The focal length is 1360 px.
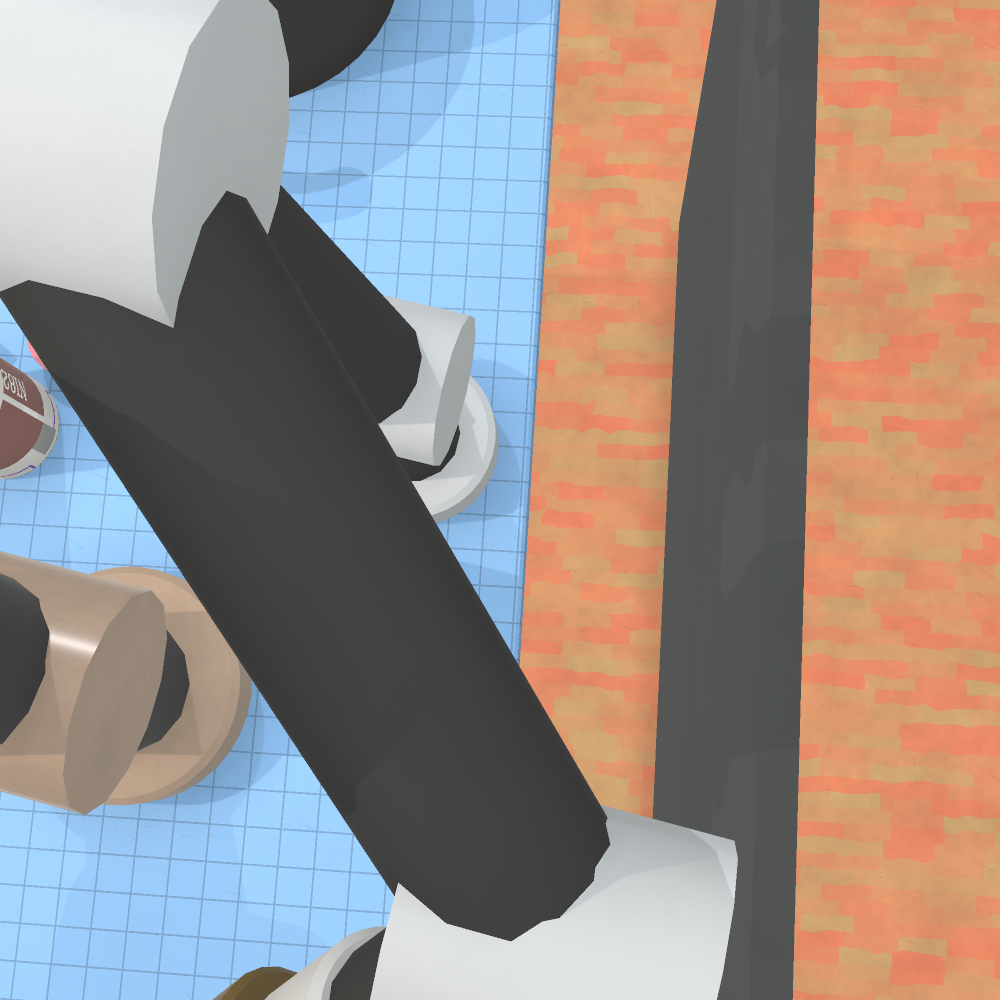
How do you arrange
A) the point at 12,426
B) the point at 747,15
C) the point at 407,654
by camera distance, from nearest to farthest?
the point at 407,654
the point at 12,426
the point at 747,15

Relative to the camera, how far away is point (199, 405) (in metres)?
0.281

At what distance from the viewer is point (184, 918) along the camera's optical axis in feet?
2.542

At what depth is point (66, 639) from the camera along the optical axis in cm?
56.8

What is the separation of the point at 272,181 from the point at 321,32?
533mm

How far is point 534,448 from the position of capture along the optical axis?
1763 mm

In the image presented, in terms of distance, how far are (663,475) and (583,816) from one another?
1.428 metres

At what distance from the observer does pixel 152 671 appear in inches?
25.29

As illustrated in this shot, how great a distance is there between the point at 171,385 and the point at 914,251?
1.643 m

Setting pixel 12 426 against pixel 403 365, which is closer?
pixel 403 365

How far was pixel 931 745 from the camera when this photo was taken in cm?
166.6

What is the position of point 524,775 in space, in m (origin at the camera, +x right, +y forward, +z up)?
(0.006, 0.320, -0.065)

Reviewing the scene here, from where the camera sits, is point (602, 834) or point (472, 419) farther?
point (472, 419)

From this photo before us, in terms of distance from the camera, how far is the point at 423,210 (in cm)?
83.9

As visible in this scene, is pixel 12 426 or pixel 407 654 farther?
pixel 12 426

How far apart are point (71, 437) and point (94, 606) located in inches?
10.83

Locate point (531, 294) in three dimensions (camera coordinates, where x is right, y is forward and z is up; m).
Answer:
(0.019, 0.825, 0.125)

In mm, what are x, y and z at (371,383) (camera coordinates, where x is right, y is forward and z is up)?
(-51, 539, 46)

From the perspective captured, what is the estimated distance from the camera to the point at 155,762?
0.756m

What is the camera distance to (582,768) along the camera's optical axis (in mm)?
1689

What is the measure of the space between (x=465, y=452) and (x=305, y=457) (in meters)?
0.485

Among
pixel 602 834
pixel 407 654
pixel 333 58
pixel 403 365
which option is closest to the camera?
pixel 407 654

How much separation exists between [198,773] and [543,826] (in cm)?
47.6
